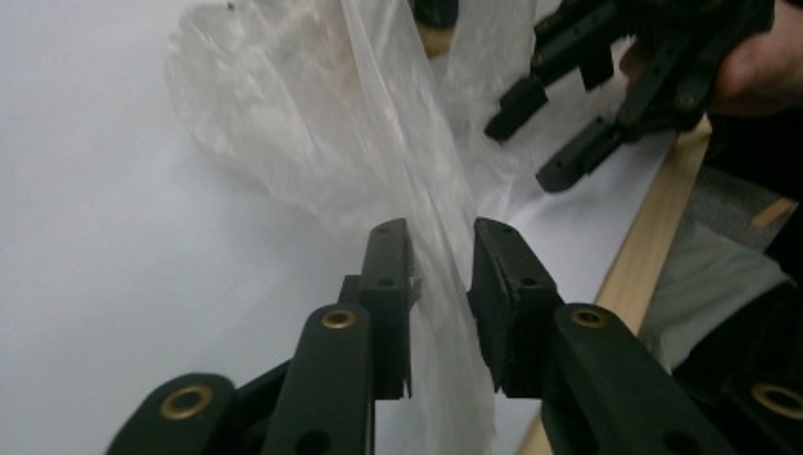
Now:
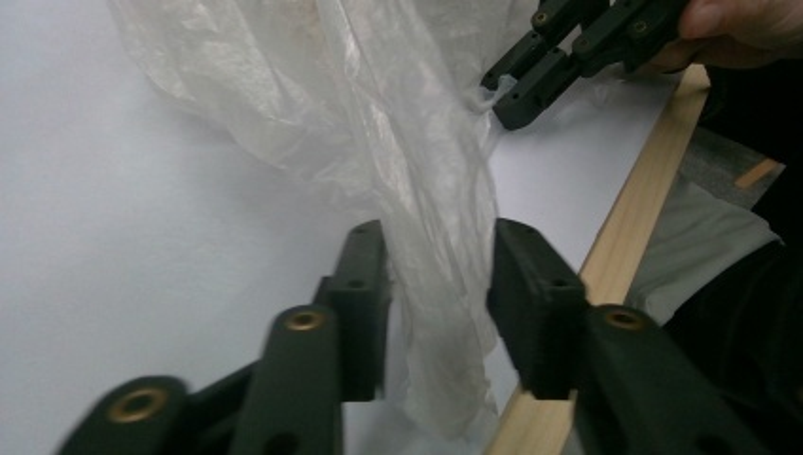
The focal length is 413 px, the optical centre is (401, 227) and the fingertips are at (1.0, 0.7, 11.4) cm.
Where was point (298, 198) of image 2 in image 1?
[325, 242]
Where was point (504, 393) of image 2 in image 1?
[519, 428]
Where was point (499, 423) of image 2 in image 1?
out of view
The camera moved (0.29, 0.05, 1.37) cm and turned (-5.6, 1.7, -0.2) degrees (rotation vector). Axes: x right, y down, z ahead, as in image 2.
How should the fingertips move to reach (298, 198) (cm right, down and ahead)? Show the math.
Same point in image 1: (325, 242)
Lens distortion: small, but there's too little parallax to triangulate reliably
Depth by eye: about 17.3 cm
Right of the camera = (x - centre x) * depth / focal length = (298 - 401) * 17.3 / 413 = -4.3 cm
Down from the camera = (y - centre y) * depth / focal length = (198 - 227) * 17.3 / 413 = -1.2 cm
Offset = (right, down, depth) - fingertips = (-4.3, -1.2, 17.3) - (1.0, 0.7, 11.4) = (-5.3, -1.9, 5.9) cm
Between the fingers? no
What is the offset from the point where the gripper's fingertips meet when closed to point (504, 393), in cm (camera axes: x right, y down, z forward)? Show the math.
Same point in image 1: (519, 428)
Lens distortion: small
Without the rotation = (519, 428) rotated by (5.6, -1.7, 0.2) degrees = (501, 379)
Shift in y = 379 - 393 = -14 px
Pixels from centre = 379 - 227 = 152 px
Depth = (focal length * move down - pixels from centre * move ahead) / shift = (413 * 0.05 - 152 * 1.37) / (-14) = (20.65 - 208.24) / (-14) = -187.59 / (-14) = 13.4 cm
Right of the camera = (x - centre x) * depth / focal length = (504 - 401) * 13.4 / 413 = 3.3 cm
Down from the camera = (y - centre y) * depth / focal length = (393 - 227) * 13.4 / 413 = 5.4 cm
Offset = (right, down, depth) - fingertips = (3.3, 5.4, 13.4) - (1.0, 0.7, 11.4) = (2.3, 4.7, 2.0) cm
Between the fingers? no
